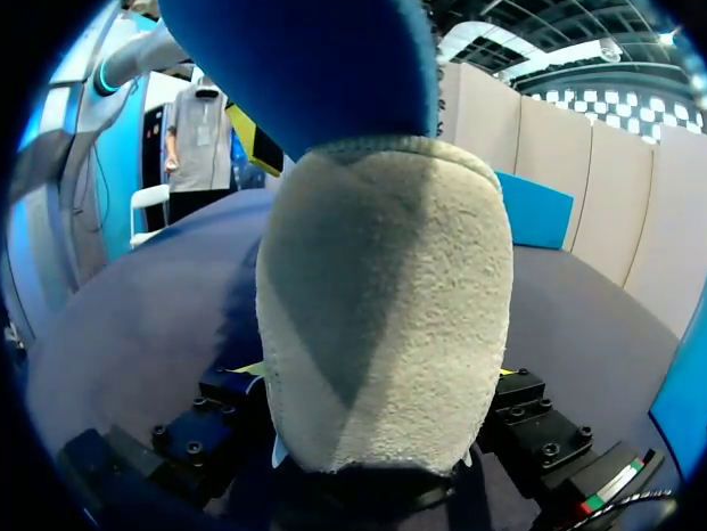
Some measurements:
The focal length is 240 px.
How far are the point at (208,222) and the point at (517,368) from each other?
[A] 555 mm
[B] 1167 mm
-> A
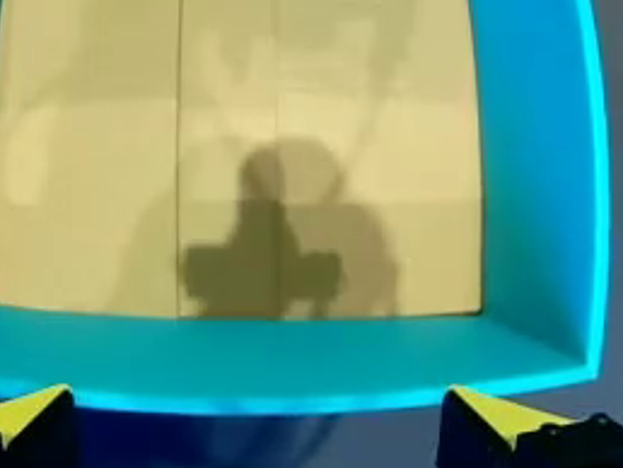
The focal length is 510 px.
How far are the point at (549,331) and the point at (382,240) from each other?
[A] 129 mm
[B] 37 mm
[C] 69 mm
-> A
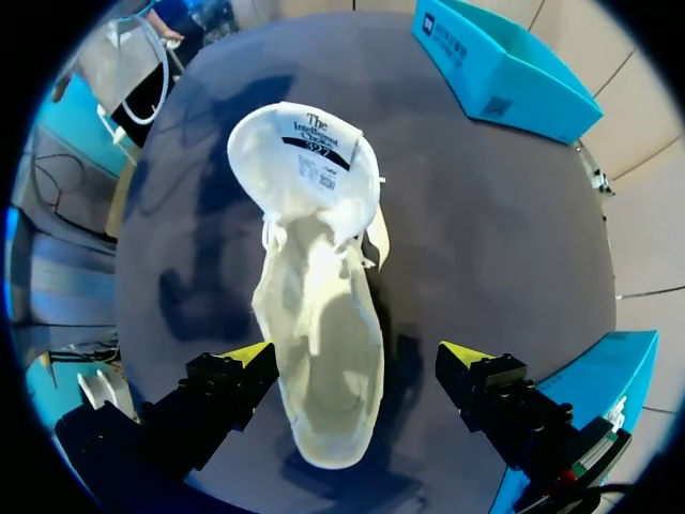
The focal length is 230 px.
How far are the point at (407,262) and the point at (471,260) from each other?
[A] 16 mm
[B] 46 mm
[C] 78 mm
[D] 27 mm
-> C
